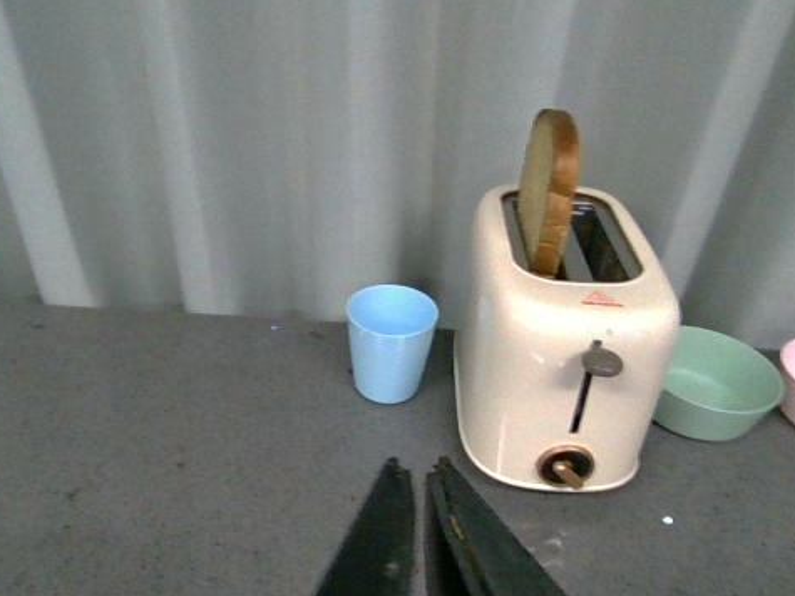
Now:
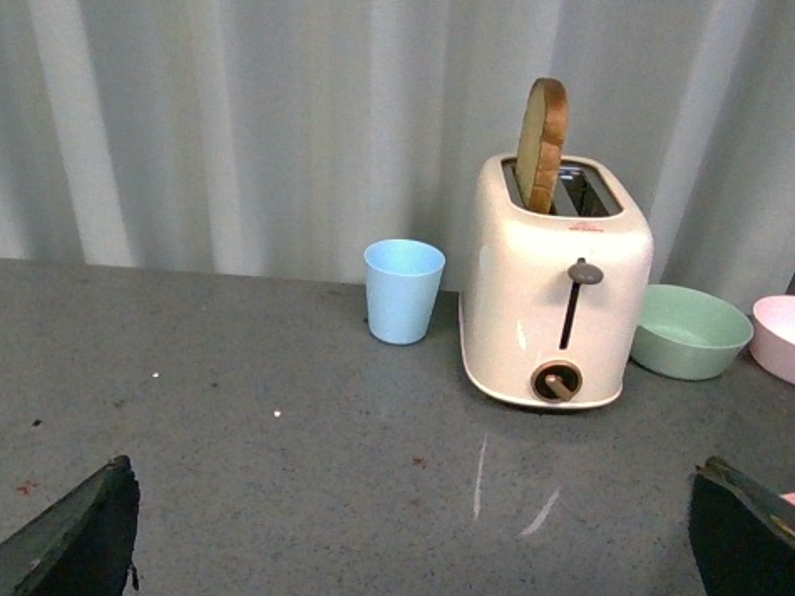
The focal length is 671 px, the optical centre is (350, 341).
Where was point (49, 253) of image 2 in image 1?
[2, 291]
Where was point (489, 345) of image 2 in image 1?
[490, 424]
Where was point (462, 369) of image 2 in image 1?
[459, 439]
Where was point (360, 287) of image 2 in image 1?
[345, 327]
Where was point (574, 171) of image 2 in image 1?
[584, 206]
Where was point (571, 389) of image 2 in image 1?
[581, 474]
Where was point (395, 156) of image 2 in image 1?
[380, 187]
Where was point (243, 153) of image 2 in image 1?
[208, 186]
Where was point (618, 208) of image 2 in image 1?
[636, 265]
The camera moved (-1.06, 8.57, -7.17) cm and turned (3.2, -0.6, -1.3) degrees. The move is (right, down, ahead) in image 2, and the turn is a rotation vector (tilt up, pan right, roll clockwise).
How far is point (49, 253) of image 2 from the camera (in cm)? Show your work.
Match in image 1: (2, 291)
Lens distortion: small
Without the rotation = (2, 291) rotated by (-3.2, 0.6, 1.3) degrees = (13, 321)
Shift in y = 321 - 253 = 68 px
Pixels from centre = 321 - 341 = -20 px
Depth = (focal length * move down - pixels from centre * move ahead) / shift = (671 * 8.57 - (-20) * (-7.17)) / 68 = (5750.47 - 143.4) / 68 = 5607.07 / 68 = 82.5 cm
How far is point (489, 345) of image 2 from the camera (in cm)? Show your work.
Match in image 1: (490, 424)
Lens distortion: small
Without the rotation = (490, 424) rotated by (-3.2, 0.6, 1.3) degrees = (496, 466)
Shift in y = 466 - 345 = 121 px
Pixels from centre = 466 - 341 = 125 px
Depth = (focal length * move down - pixels from centre * move ahead) / shift = (671 * 8.57 - 125 * (-7.17)) / 121 = (5750.47 - (-896.25)) / 121 = 6646.72 / 121 = 54.9 cm
